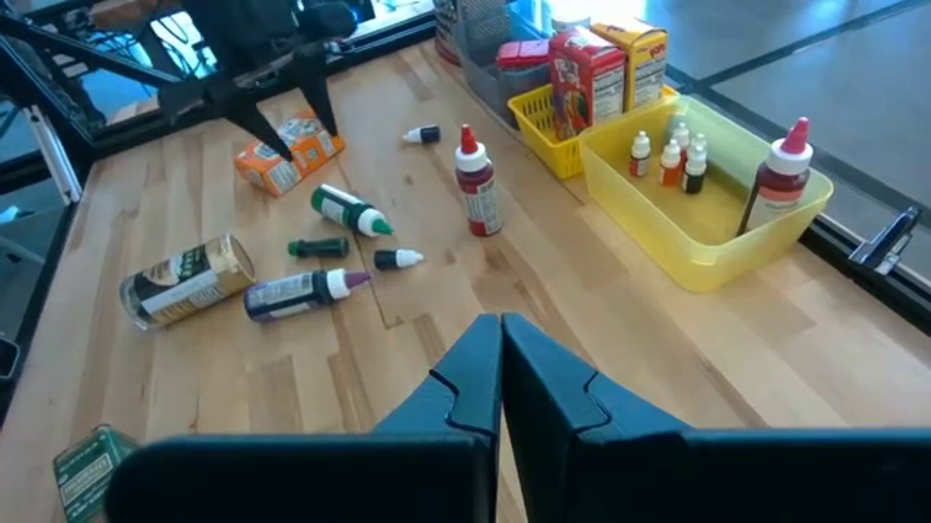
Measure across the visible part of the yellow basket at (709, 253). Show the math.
True size ≈ 18.9 cm
Edge pixels: (633, 112), (777, 255)
Apparent size = √((777 − 633)² + (255 − 112)²) = 203 px
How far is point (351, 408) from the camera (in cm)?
38.1
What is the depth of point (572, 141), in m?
0.465
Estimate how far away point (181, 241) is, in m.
0.572
